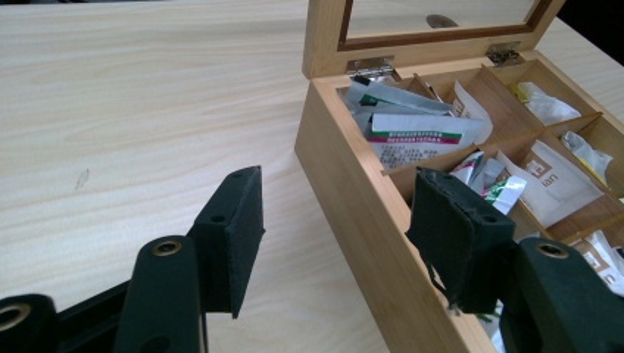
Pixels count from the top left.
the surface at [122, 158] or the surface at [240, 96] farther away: surface at [240, 96]
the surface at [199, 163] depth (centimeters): 24
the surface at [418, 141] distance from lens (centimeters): 19
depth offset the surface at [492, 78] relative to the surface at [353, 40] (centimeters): 4
